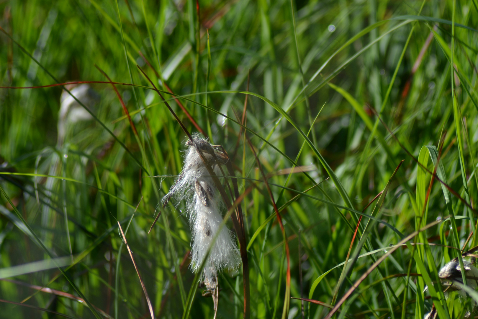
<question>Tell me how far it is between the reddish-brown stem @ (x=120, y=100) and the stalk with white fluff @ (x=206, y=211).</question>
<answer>6.2 cm</answer>
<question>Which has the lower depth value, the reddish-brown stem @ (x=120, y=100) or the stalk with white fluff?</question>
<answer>It's the stalk with white fluff.</answer>
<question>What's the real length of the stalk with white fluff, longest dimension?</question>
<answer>It comes to about 5.8 cm.</answer>
